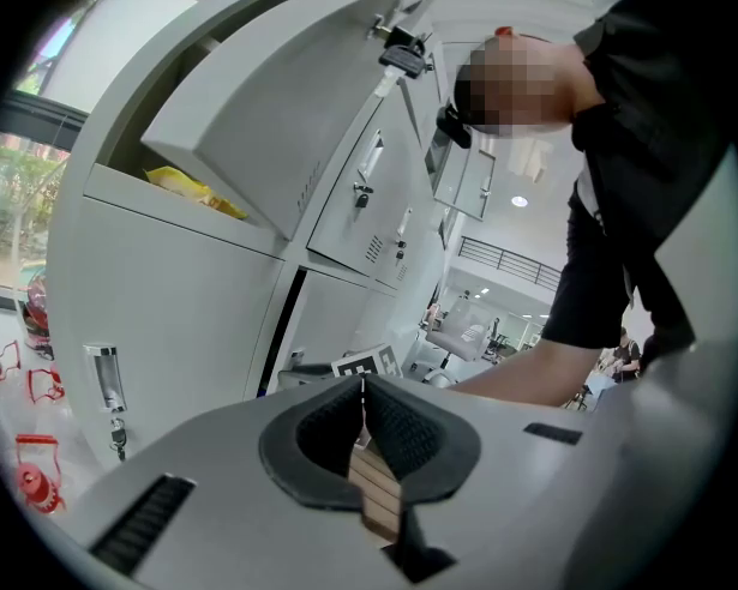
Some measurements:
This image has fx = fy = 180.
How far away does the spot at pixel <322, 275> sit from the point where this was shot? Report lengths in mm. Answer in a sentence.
The estimated depth of the spot at pixel <322, 275> from the camera is 335 mm.
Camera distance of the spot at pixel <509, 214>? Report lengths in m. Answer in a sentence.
The estimated depth of the spot at pixel <509, 214> from the camera is 4.811 m.
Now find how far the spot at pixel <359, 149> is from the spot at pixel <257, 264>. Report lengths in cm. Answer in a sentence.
The real-world distance between the spot at pixel <257, 264> and the spot at pixel <359, 149> is approximately 26.7 cm.
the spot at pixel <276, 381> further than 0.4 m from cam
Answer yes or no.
no
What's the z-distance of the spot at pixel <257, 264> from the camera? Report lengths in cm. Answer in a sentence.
The camera sees the spot at pixel <257, 264> at a depth of 22.2 cm.
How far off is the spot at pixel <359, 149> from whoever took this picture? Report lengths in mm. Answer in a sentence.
The depth of the spot at pixel <359, 149> is 275 mm.
